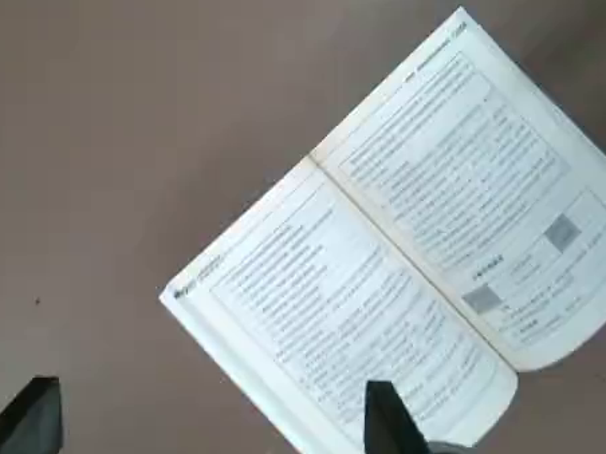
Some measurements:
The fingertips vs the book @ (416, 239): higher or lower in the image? lower
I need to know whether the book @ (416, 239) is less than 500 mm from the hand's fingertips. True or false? true
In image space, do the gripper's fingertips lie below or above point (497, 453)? above
